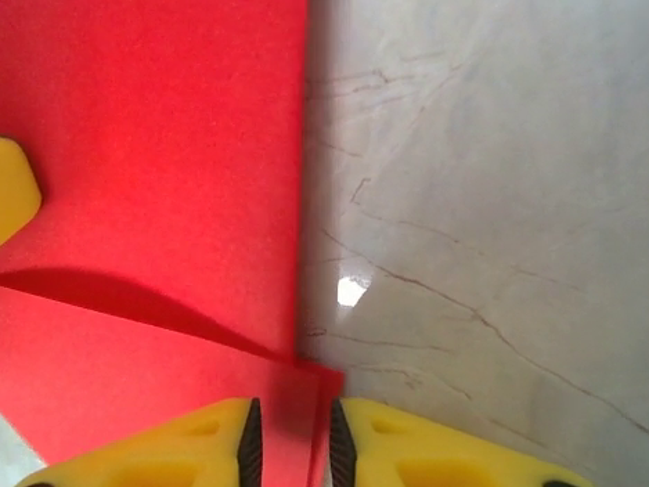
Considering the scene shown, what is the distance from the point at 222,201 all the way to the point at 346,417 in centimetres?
4.1

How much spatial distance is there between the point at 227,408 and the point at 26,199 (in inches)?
2.27

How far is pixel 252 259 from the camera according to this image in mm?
95

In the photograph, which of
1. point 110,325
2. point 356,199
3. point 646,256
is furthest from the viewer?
point 110,325

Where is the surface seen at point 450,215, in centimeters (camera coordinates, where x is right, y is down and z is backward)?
(1.8, -0.4, -7.9)

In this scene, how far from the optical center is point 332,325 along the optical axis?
9.6 cm

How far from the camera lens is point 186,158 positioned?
0.09m

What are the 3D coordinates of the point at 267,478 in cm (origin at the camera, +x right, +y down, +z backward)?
(-1.1, 4.6, -10.8)

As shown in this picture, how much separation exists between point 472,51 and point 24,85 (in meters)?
0.09

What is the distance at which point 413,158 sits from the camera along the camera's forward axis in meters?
0.08

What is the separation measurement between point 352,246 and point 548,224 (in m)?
0.03

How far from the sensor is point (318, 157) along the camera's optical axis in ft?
0.29

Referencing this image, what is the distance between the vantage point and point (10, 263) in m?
0.12

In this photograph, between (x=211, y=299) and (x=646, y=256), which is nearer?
(x=646, y=256)

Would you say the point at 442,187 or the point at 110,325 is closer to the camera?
the point at 442,187

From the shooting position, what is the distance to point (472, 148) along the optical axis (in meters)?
0.07

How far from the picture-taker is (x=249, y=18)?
8.3cm

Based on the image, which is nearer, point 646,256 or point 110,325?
point 646,256

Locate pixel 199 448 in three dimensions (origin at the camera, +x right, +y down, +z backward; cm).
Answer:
(-1.6, 2.7, -7.1)

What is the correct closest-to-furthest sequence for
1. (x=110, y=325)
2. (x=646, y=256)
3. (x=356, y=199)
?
(x=646, y=256) → (x=356, y=199) → (x=110, y=325)

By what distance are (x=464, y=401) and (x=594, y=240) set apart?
3.2 cm

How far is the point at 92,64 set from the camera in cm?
9.5

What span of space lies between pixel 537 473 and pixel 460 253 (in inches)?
1.15
